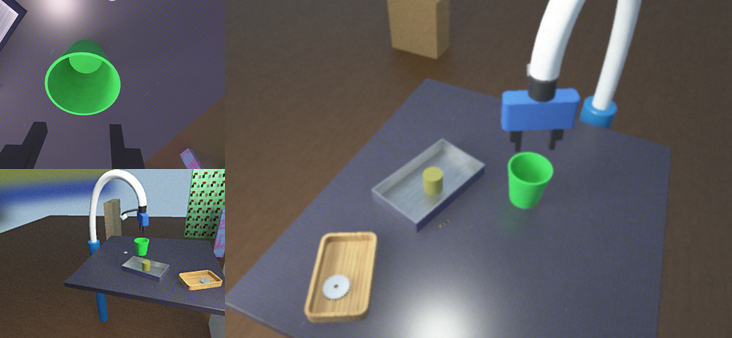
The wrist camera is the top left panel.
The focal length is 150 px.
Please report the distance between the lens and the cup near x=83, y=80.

The camera is 248mm from the cup near x=83, y=80.

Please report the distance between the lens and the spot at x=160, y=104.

The camera is 330mm from the spot at x=160, y=104.

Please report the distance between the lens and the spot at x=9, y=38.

The camera is 218mm from the spot at x=9, y=38.

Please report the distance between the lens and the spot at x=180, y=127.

The camera is 380mm from the spot at x=180, y=127.

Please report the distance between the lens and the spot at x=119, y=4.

The camera is 215mm from the spot at x=119, y=4.

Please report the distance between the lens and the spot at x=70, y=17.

The camera is 215mm from the spot at x=70, y=17.

